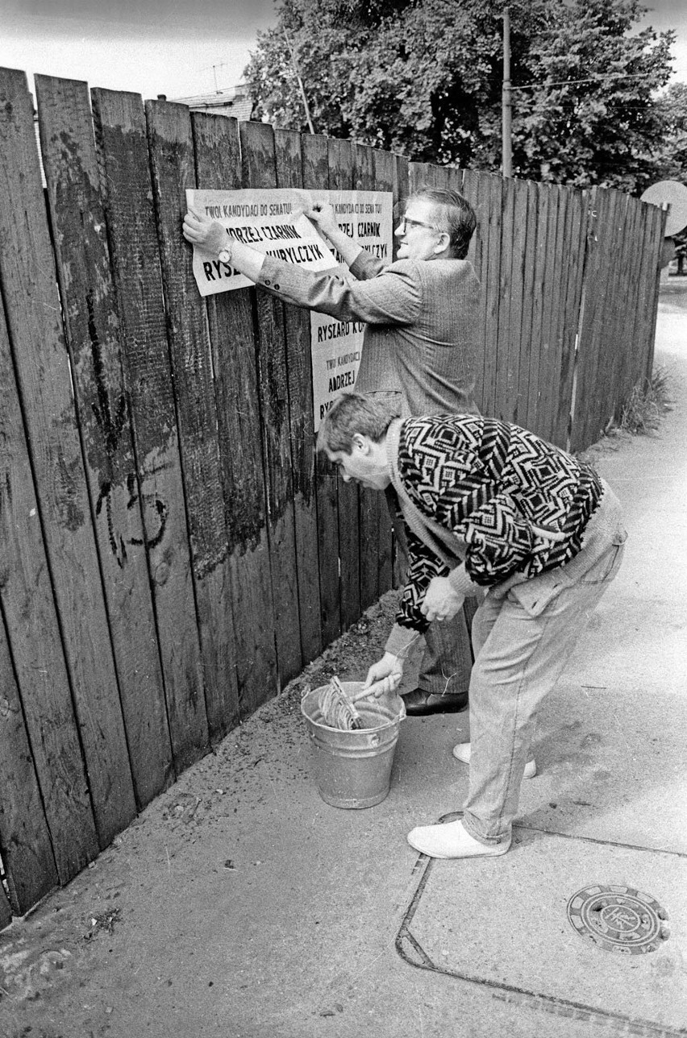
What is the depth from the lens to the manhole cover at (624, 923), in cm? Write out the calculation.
Edges: (566, 909), (670, 930)
Physical size parallel to the image plane ≈ 30.8 cm
Size in the image = √((670 - 566)² + (930 - 909)²) = 106 px
Focal length ≈ 850 px
Depth = focal length × physical size / size in the image = 850 × 30.8 / 106 = 247.0 cm
